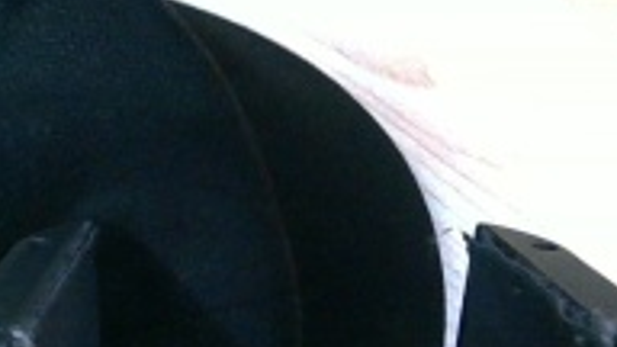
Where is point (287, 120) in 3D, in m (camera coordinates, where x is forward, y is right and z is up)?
(0.185, -0.006, 0.014)

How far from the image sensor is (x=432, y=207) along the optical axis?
194 mm

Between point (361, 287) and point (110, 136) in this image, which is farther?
point (361, 287)

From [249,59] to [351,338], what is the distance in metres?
0.077

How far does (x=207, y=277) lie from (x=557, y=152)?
0.114m

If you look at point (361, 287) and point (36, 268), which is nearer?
point (36, 268)

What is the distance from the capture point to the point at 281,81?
188 millimetres

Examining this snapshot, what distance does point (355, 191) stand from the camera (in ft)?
0.607

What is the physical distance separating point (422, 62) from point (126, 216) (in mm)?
103

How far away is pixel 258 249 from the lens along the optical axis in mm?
142

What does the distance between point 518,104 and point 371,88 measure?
42 mm

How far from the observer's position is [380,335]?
178mm

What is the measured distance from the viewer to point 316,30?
0.649 feet

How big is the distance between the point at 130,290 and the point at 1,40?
57 millimetres

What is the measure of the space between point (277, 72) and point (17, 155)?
3.17 inches

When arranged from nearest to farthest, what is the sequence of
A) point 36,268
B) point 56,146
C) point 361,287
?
point 36,268, point 56,146, point 361,287

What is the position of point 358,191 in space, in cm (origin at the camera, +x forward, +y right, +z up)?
(18.5, 1.2, -0.5)

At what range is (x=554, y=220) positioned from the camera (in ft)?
0.658

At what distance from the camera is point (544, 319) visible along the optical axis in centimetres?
8.7

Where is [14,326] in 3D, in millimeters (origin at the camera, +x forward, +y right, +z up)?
(69, -31, -16)

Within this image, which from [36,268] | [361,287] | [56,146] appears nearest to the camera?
[36,268]

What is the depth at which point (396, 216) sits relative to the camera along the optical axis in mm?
186

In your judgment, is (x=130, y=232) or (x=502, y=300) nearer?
(x=502, y=300)
